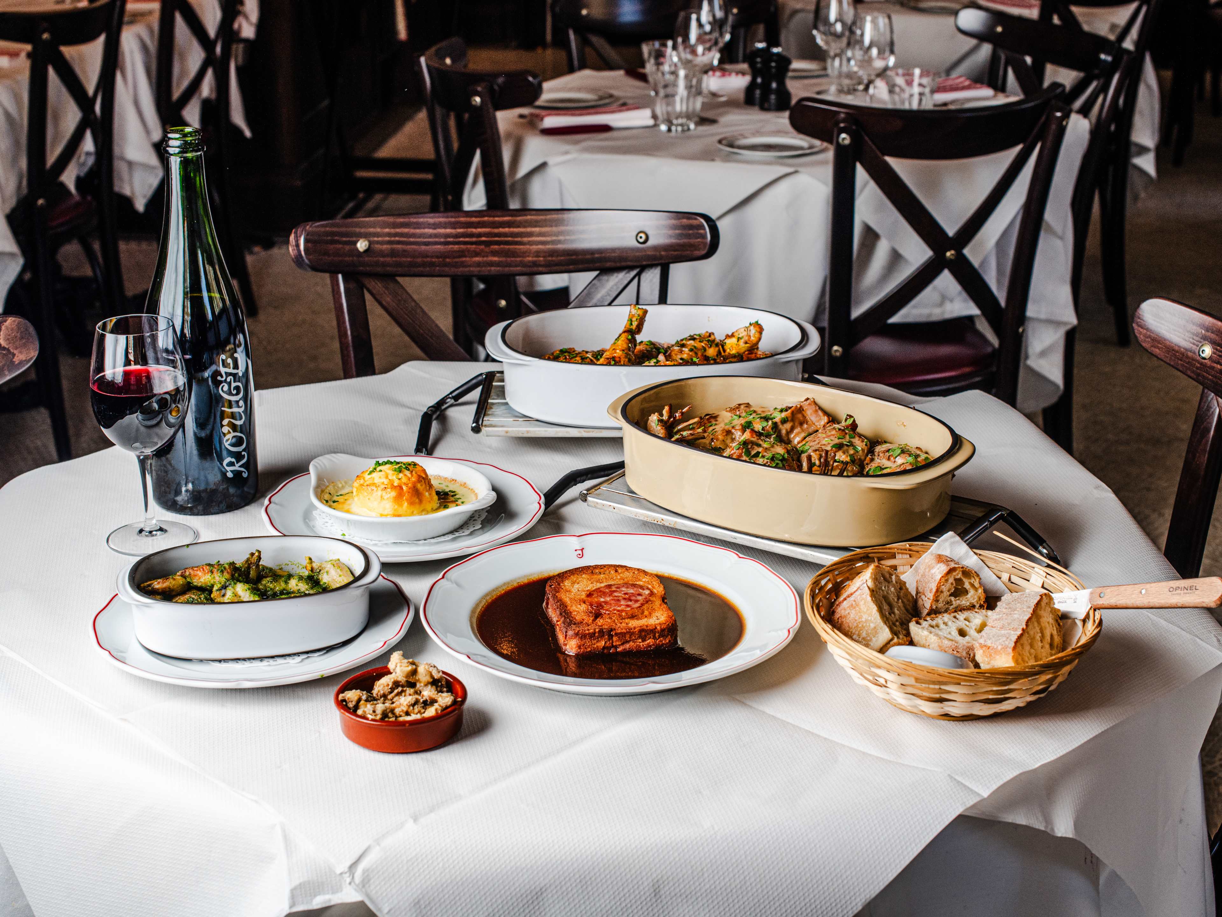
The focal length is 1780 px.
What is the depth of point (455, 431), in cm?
160.1
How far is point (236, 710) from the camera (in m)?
1.129
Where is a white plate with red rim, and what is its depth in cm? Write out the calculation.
Position in the image: (629, 550)
Opposite edges: (424, 602), (798, 605)
Apparent size = √((798 − 424)² + (605 − 602)²) = 374 px
Actual size ≈ 26.1 cm
Distance = focal length × actual size / apparent size = 1780 × 26.1 / 374 = 124.2 cm
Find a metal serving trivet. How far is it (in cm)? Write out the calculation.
Position in the image: (954, 522)
Opposite edges: (584, 500), (1042, 537)
Apparent size = √((1042 − 584)² + (537 − 500)²) = 459 px
Actual size ≈ 34.5 cm
Distance = focal length × actual size / apparent size = 1780 × 34.5 / 459 = 133.8 cm
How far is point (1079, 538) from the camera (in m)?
1.371
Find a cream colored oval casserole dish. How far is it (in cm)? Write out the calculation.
Position in the image: (780, 486)
Opposite edges: (626, 445), (948, 489)
Apparent size = √((948 − 626)² + (489 − 445)²) = 325 px
Actual size ≈ 23.8 cm
Distance = focal length × actual size / apparent size = 1780 × 23.8 / 325 = 130.4 cm
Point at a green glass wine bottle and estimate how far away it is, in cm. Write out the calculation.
Position in the image: (207, 347)
Opposite edges: (185, 127), (214, 512)
Apparent size = √((214 − 185)² + (512 − 127)²) = 386 px
Actual size ≈ 30.3 cm
Distance = focal length × actual size / apparent size = 1780 × 30.3 / 386 = 139.7 cm
